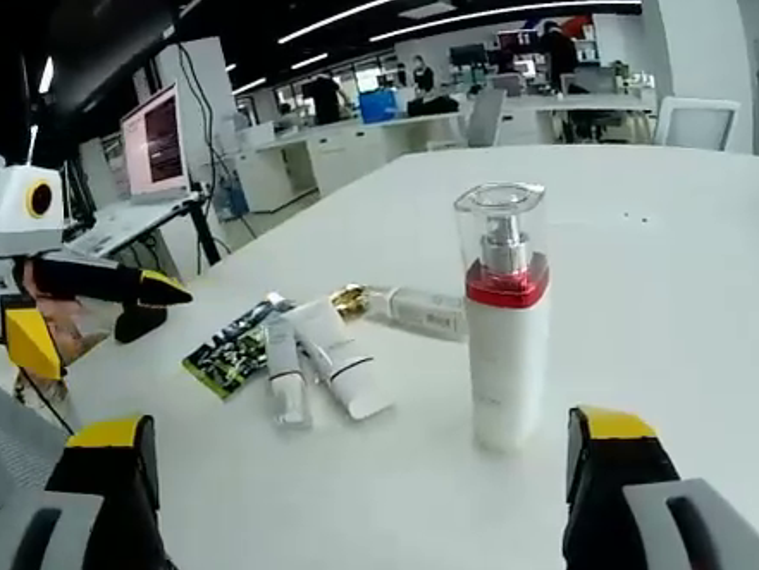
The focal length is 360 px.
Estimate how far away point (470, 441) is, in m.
0.222
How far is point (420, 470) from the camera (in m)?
0.211
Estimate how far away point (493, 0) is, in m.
4.681
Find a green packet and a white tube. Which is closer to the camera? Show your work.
Green packet: at (222, 364), depth ≈ 36.9 cm
White tube: at (345, 369), depth ≈ 28.3 cm
Comparison: 28.3 < 36.9
Closer to the camera: white tube
